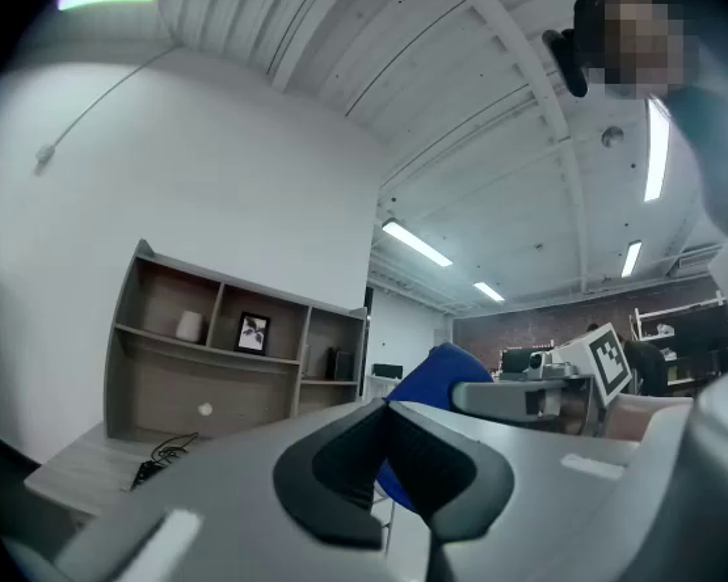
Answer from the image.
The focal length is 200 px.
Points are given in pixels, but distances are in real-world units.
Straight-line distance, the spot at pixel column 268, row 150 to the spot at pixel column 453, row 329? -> ~20.8 feet
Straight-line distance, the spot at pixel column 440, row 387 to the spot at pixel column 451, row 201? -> ~8.4 feet
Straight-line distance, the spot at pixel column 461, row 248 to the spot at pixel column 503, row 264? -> ~3.3 feet
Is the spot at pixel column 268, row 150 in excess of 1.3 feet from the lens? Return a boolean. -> True
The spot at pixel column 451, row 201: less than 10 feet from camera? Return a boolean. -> True
